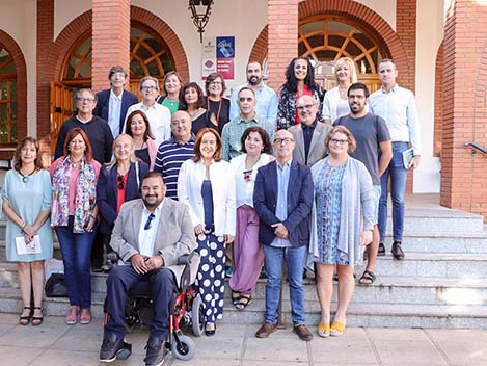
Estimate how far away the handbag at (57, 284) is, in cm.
517.6
